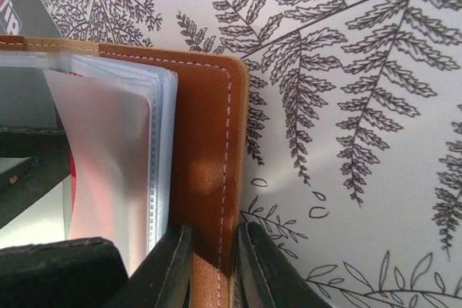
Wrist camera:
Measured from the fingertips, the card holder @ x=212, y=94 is 4 centimetres away.
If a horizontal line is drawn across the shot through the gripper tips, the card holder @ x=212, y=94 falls above it.
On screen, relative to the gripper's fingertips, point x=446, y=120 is higher.
